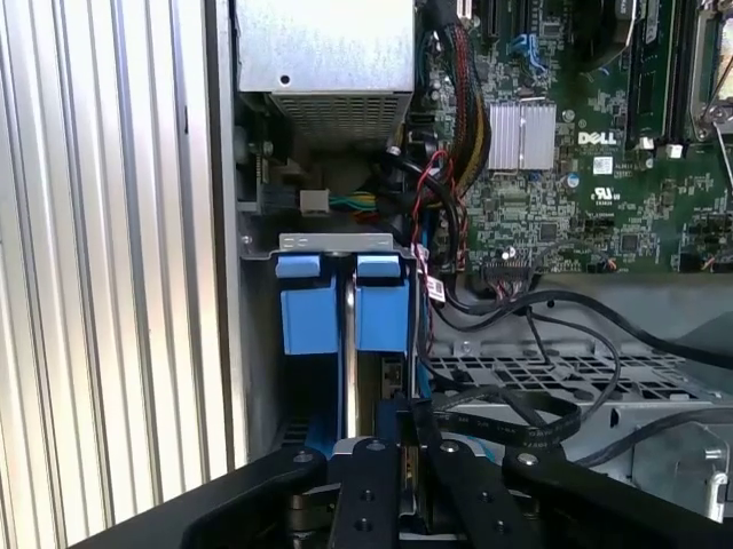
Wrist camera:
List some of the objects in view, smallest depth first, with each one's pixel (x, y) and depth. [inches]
- silver heatsink: [341, 71], 6.3 in
- black flat cable: [711, 415], 8.4 in
- multicolored wire bundle: [472, 137], 9.5 in
- black cooling fan: [603, 30], 9.6 in
- multicolored wire bundle: [359, 201], 9.7 in
- silver heatsink: [523, 134], 11.8 in
- green computer motherboard: [646, 198], 12.4 in

